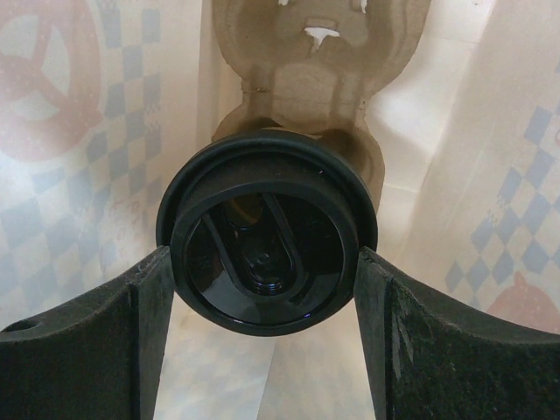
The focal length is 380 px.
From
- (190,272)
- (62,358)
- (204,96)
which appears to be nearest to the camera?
(62,358)

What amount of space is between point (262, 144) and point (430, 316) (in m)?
0.085

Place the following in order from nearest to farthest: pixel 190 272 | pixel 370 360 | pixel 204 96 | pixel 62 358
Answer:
pixel 62 358
pixel 370 360
pixel 190 272
pixel 204 96

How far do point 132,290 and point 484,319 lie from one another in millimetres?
84

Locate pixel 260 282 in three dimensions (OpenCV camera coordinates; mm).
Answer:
(-8, 28, 149)

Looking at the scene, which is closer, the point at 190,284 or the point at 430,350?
the point at 430,350

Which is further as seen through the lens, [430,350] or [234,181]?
[234,181]

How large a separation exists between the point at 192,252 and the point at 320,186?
0.053 m

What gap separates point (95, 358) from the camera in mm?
77

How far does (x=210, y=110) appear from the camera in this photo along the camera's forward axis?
237 millimetres

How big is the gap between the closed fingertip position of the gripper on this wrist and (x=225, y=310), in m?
0.027

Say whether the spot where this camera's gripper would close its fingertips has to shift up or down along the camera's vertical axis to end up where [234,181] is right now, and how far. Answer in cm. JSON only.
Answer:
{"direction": "up", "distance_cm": 2.7}

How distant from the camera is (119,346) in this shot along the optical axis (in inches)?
3.49

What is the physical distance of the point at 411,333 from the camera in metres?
0.089

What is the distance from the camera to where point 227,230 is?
0.140 metres

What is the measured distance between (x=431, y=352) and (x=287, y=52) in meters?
0.175

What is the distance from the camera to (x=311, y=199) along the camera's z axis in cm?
13.1

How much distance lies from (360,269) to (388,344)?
0.035 metres

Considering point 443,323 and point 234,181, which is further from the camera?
point 234,181

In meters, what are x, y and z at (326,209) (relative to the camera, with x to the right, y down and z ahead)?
(0.016, 0.000, 0.132)

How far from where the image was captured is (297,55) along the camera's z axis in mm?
207

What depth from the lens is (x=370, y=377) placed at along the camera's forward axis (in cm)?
12.4

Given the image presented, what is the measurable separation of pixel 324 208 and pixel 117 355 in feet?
0.256

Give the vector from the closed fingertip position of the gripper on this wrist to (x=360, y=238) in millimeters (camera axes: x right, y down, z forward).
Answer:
(37, -7, -1)

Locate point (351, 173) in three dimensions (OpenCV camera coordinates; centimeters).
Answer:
(2.6, -1.3, 14.1)

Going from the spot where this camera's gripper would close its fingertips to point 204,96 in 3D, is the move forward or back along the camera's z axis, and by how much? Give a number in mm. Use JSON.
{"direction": "forward", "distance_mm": 83}

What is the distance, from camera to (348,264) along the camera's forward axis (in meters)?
0.141
